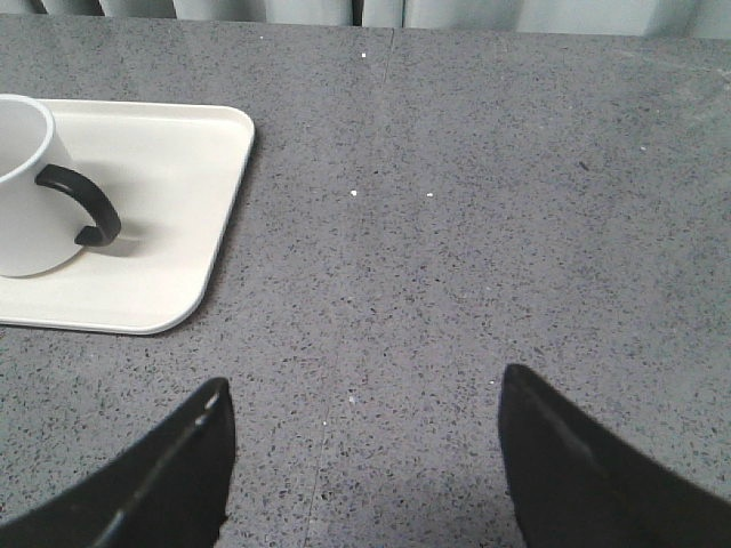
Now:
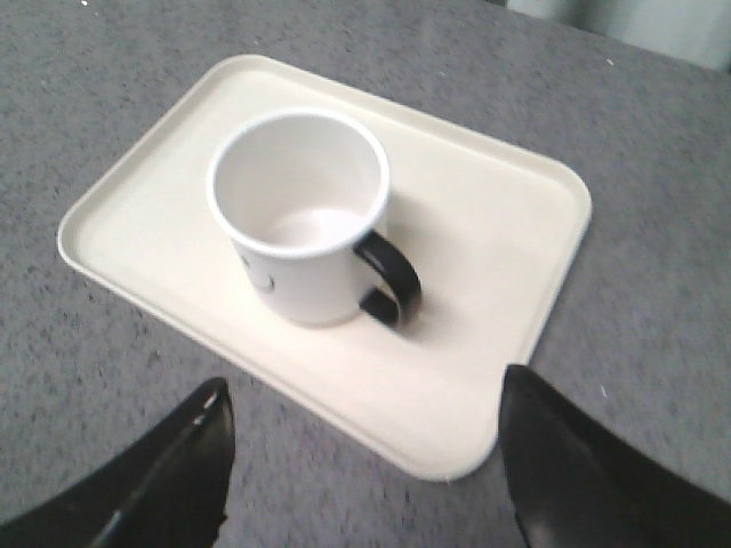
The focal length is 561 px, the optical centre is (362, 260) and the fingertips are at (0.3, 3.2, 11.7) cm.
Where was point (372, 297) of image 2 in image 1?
[84, 230]
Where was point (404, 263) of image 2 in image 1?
[94, 187]
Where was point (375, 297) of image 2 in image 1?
[86, 230]
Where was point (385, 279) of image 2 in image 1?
[76, 199]
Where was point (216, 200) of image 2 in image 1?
out of view
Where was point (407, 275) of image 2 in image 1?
[96, 193]
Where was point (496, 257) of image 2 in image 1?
[190, 182]
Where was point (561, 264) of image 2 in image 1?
[237, 171]
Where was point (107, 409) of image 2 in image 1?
out of view
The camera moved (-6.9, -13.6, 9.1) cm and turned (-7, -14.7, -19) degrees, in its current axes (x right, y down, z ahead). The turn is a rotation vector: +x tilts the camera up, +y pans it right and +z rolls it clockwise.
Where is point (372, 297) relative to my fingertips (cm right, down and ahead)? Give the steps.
Same point in image 1: (84, 230)
Lens distortion: small
Corrected for the turn = (84, 230) rotated by (7, 14.7, 19) degrees = (274, 105)
Shift in y = 105 - 297 = -192 px
Pixels from centre = 105 - 260 = -155 px
Depth = (focal length × move down - pixels from centre × move ahead) / shift = (561 × (-13.6) - (-155) × 9.1) / (-192) = (-7629.6 - (-1410.5)) / (-192) = -6219.1 / (-192) = 32.4 cm
Right of the camera = (x - centre x) × depth / focal length = (372 - 362) × 32.4 / 561 = 0.6 cm
Down from the camera = (y - centre y) × depth / focal length = (297 - 260) × 32.4 / 561 = 2.1 cm
From the fingertips = (right, down, depth) - fingertips = (0.6, 2.1, 32.4) - (0.3, 3.2, 11.7) = (0.3, -1.1, 20.7) cm
Between the fingers? no
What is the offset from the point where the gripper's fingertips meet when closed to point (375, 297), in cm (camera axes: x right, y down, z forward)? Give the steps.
Same point in image 1: (86, 230)
Lens distortion: small
Corrected for the turn = (86, 230) rotated by (7, 14.7, 19) degrees = (275, 106)
Shift in y = 106 - 297 = -191 px
Pixels from centre = 106 - 260 = -154 px
Depth = (focal length × move down - pixels from centre × move ahead) / shift = (561 × (-13.6) - (-154) × 9.1) / (-191) = (-7629.6 - (-1401.4)) / (-191) = -6228.2 / (-191) = 32.6 cm
Right of the camera = (x - centre x) × depth / focal length = (375 - 362) × 32.6 / 561 = 0.8 cm
Down from the camera = (y - centre y) × depth / focal length = (297 - 260) × 32.6 / 561 = 2.2 cm
From the fingertips = (right, down, depth) - fingertips = (0.8, 2.2, 32.6) - (0.3, 3.2, 11.7) = (0.5, -1.0, 20.9) cm
Between the fingers? no
